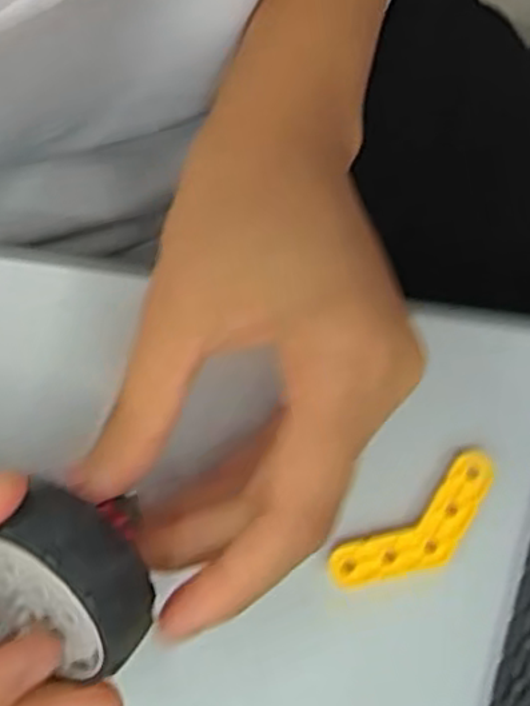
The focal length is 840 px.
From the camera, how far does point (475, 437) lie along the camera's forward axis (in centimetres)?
26.3

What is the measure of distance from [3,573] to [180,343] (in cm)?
7.0

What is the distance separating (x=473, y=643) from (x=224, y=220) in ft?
0.478

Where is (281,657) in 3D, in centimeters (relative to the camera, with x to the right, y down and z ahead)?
(0.4, 9.0, 25.3)

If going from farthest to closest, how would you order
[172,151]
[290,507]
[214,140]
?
[172,151] → [214,140] → [290,507]

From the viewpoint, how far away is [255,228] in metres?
0.203

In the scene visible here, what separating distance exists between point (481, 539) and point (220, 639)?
0.274 ft

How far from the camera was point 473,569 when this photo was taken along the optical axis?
0.256 m

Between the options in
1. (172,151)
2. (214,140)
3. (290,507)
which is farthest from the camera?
(172,151)

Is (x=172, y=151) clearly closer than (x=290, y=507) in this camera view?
No

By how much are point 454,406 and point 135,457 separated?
106 mm

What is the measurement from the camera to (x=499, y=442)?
263 mm

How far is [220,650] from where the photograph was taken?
0.832 feet

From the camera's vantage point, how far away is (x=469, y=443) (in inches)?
10.33

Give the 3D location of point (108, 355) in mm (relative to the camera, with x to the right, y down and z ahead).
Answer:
(-50, 1, 261)

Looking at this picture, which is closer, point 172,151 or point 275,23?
point 275,23

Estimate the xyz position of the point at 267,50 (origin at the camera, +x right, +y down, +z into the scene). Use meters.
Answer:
(0.001, -0.088, 0.239)

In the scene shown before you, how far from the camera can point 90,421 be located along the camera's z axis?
25.7cm

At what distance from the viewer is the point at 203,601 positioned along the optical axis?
200 millimetres

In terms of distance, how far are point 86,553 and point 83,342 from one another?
0.095 m

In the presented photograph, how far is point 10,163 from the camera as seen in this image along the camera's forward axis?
30.7cm

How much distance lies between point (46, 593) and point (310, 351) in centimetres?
8.2
